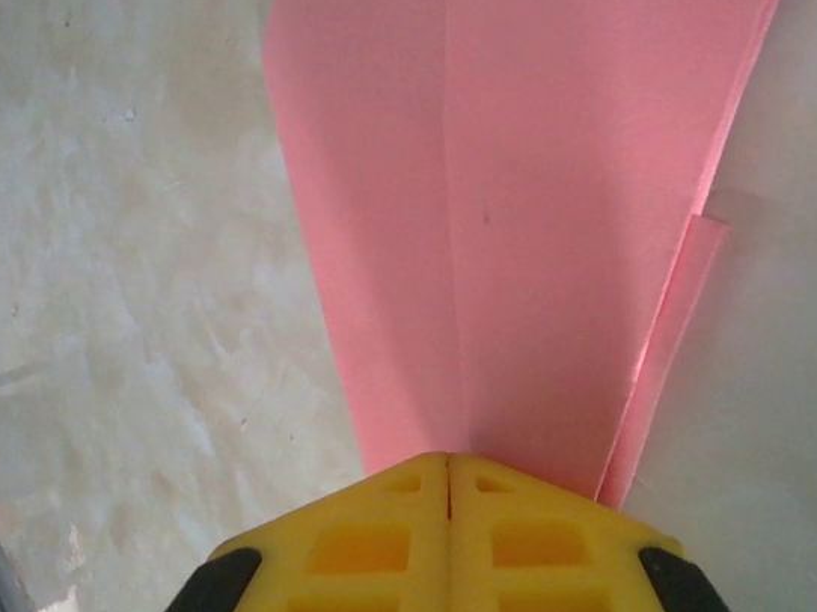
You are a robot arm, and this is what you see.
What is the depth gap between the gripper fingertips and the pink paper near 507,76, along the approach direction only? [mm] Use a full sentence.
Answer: Looking down the gripper's axis, the fingertips are behind the pink paper near 507,76 by 25 millimetres.
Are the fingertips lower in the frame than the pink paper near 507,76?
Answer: Yes.
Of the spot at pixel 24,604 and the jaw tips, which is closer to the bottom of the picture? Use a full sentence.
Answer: The spot at pixel 24,604 is nearer the bottom of the picture than the jaw tips.
